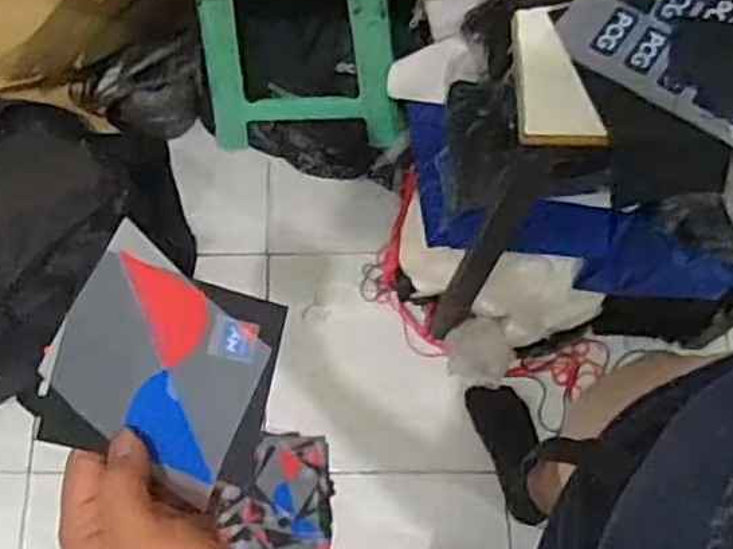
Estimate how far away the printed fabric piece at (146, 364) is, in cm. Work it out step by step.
Edge pixels: (141, 232), (37, 438)
True span ≈ 10.8 cm
Apparent span = √((141 - 37)² + (438 - 232)²) = 231 px
Focal length ≈ 770 px
Depth = focal length · true span / apparent span = 770 · 10.8 / 231 = 36.0 cm
